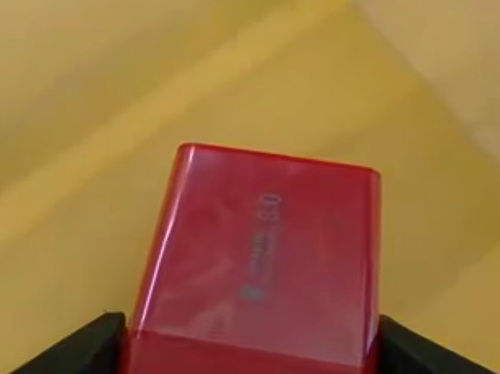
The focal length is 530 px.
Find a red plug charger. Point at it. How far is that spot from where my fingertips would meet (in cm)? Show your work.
Where the fingertips would meet: pixel (239, 337), depth ≈ 11.0 cm
Red plug charger: pixel (259, 279), depth ≈ 10.0 cm
Forward = object depth - fingertip depth = 10.0 - 11.0 = -1.0 cm
Right of the fingertips ≈ 0.3 cm
Down from the fingertips ≈ -1.3 cm
Total distance = √(forward² + right² + down²) = √((-1.0)² + 0.3² + (-1.3)²) = 1.7 cm
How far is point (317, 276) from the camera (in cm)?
10.1
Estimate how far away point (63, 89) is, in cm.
15.6
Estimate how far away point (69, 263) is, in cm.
14.6
